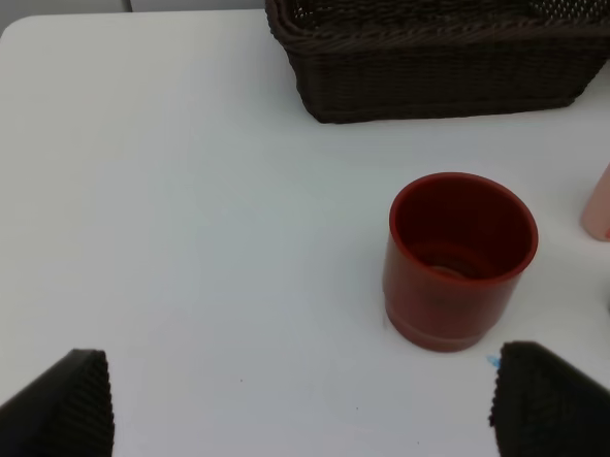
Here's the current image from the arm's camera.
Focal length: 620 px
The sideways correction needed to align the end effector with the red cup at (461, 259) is 122mm right.
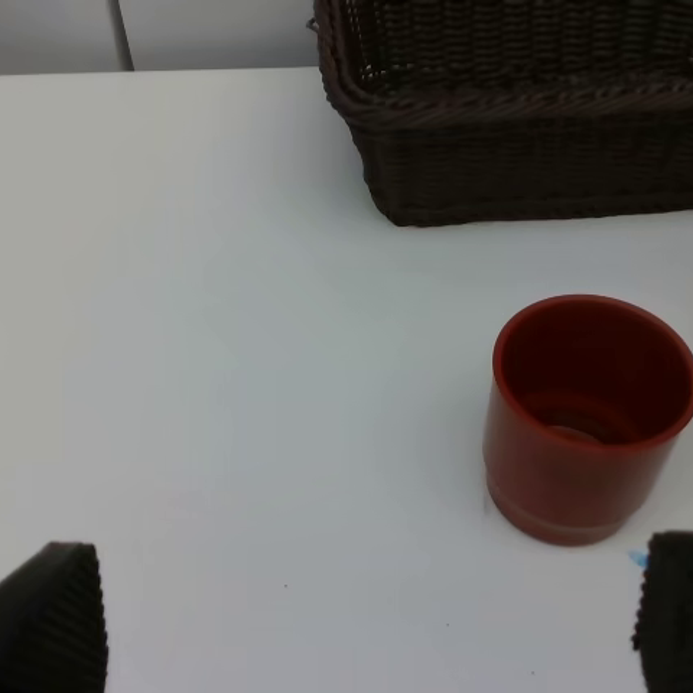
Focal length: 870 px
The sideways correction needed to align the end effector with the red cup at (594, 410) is 122mm right.
